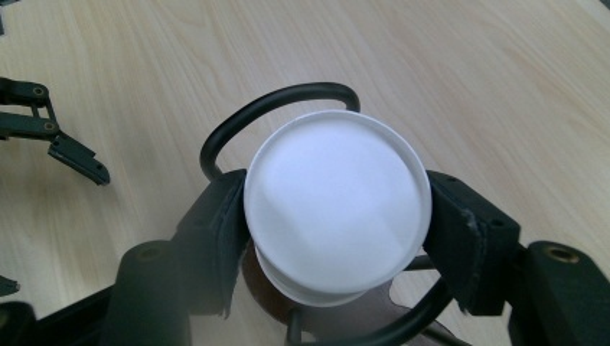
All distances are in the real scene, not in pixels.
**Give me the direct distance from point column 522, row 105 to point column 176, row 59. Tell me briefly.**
Close to 301 mm.

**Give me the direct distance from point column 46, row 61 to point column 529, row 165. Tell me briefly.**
Close to 423 mm.

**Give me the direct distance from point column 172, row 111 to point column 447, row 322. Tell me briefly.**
Close to 263 mm.

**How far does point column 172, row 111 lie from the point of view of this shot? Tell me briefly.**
It's roughly 263 mm from the lens.

